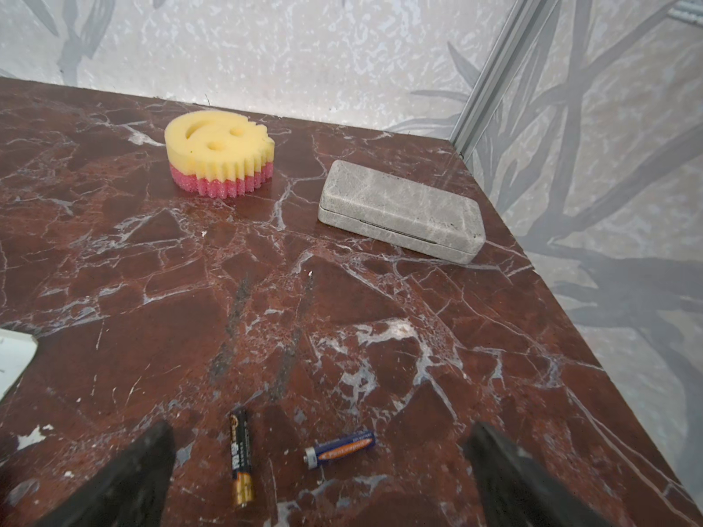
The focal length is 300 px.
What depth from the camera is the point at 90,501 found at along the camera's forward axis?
2.24 inches

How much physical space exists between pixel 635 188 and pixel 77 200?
522mm

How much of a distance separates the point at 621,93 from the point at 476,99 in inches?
7.58

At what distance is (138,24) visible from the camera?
1.170 ft

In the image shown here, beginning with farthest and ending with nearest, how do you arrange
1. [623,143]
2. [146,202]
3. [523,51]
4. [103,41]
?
[523,51], [103,41], [623,143], [146,202]

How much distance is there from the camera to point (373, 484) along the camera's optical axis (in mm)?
174

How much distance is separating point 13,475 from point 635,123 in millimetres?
532

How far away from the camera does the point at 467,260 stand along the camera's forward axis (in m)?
0.310

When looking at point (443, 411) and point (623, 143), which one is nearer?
point (443, 411)

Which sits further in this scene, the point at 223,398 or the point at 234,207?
the point at 234,207

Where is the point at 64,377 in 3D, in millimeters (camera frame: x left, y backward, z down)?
(173, -159, 64)

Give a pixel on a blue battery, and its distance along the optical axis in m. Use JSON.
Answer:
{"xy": [339, 449], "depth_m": 0.171}

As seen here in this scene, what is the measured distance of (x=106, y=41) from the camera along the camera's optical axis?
0.360 m

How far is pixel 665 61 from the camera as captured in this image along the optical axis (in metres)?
0.306

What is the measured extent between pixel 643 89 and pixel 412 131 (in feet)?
0.917

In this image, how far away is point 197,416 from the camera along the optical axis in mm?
168

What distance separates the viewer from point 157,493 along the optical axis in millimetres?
78

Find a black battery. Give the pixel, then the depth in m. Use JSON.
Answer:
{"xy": [241, 457], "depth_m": 0.154}

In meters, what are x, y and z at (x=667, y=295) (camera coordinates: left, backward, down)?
(-0.270, -0.291, 0.026)

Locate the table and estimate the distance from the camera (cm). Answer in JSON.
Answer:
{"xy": [180, 256], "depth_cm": 23.3}
